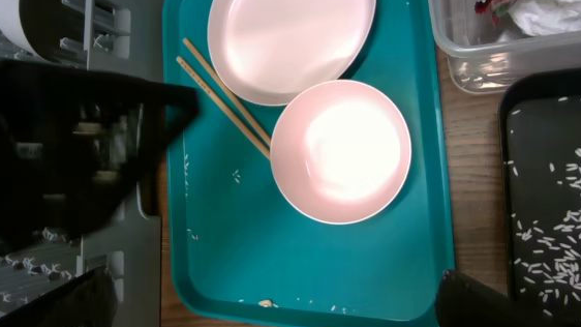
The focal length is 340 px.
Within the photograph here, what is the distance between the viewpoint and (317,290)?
0.332 m

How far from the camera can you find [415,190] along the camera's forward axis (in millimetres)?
299

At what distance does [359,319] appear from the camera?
314 millimetres

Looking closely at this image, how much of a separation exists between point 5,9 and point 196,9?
21.0 cm

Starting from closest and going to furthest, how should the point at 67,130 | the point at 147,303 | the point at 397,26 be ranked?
1. the point at 67,130
2. the point at 397,26
3. the point at 147,303

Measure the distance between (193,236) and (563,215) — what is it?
353 millimetres

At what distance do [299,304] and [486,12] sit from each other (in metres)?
0.296

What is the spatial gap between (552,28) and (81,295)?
0.313m

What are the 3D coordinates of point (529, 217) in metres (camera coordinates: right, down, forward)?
(0.183, 0.042, 0.264)

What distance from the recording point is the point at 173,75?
16.30 inches

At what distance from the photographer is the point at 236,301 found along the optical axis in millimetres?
371

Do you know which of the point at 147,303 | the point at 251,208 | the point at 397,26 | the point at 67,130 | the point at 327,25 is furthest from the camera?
the point at 147,303

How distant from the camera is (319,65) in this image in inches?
13.29

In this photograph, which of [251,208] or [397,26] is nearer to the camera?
[397,26]

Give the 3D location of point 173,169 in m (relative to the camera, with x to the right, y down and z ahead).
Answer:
(-0.145, 0.007, 0.407)

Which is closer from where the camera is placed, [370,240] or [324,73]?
[370,240]

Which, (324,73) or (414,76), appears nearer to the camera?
(414,76)

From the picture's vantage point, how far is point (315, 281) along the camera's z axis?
334 millimetres

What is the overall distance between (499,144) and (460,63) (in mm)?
72

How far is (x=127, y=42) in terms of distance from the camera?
393 mm

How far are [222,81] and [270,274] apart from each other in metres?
0.215

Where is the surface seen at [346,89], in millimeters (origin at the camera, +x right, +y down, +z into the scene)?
(49, -65, 299)

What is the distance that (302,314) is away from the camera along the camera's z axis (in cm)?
33.6
